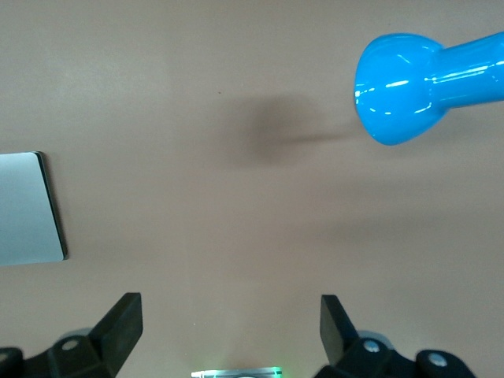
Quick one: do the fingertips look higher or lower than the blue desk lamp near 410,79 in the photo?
lower

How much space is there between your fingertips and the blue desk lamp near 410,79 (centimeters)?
25.8 centimeters

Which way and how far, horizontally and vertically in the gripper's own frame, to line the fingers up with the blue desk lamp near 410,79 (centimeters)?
right by 16.0 centimeters, then up by 14.9 centimeters

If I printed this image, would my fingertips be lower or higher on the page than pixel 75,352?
higher

